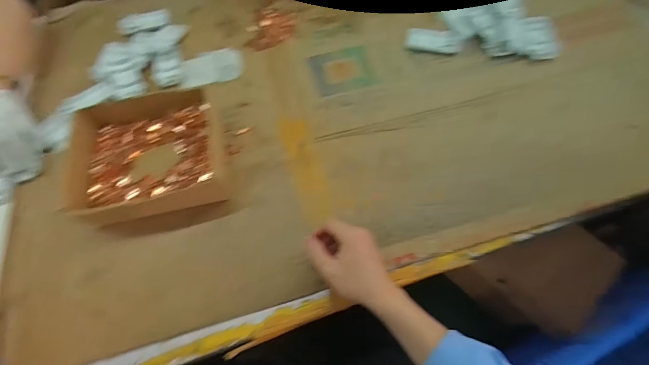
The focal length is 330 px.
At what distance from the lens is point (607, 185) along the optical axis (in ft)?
1.461

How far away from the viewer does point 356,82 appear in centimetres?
58.9

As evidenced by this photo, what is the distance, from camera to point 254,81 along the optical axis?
1.997 feet

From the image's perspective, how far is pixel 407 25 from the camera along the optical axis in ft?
2.070

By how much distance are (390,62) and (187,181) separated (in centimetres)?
40.2

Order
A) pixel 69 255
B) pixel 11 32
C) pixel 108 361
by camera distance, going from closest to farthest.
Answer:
pixel 108 361
pixel 69 255
pixel 11 32

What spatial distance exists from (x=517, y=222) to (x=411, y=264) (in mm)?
158

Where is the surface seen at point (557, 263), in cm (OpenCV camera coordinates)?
(55.6, 19.5, 79.6)

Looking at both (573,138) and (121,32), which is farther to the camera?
(121,32)

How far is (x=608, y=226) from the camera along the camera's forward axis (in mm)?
870

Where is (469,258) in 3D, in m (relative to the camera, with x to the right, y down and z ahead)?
(0.199, 0.105, 0.460)

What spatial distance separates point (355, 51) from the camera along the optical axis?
62.1 cm

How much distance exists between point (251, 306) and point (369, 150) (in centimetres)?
29.3

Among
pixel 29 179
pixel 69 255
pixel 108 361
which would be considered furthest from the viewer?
pixel 29 179

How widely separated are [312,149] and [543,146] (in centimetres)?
34.5

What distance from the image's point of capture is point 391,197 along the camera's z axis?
0.481 meters

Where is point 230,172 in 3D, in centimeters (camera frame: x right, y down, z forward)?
(-14.8, -1.6, 52.3)

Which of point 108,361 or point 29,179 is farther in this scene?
point 29,179

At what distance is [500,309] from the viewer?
3.129 ft

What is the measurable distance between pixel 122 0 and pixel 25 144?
0.388m

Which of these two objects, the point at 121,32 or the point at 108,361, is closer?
the point at 108,361

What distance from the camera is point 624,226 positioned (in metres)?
0.828

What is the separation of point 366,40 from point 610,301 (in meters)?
0.849
